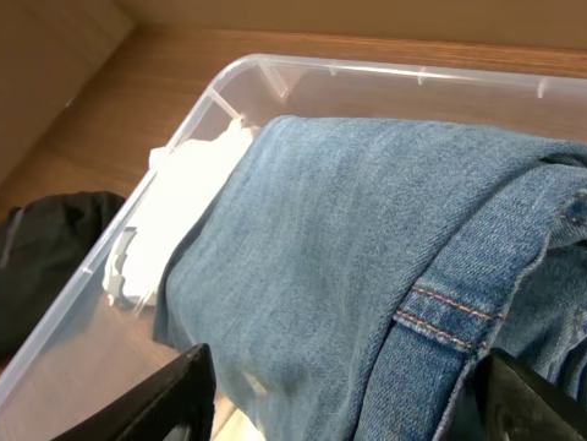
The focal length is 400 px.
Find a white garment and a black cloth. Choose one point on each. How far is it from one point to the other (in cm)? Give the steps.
White garment: at (196, 167), depth: about 24.1 cm
Black cloth: at (28, 255), depth: about 41.4 cm
Gap in the image plane: about 25.7 cm
Depth gap = 41.4 - 24.1 = 17.3 cm
Distance = sqrt(gap in the image plane^2 + depth gap^2) = sqrt(25.7^2 + 17.3^2) = 31.0 cm
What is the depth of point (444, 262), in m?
0.09
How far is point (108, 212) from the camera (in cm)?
43.6
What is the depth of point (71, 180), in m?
0.55
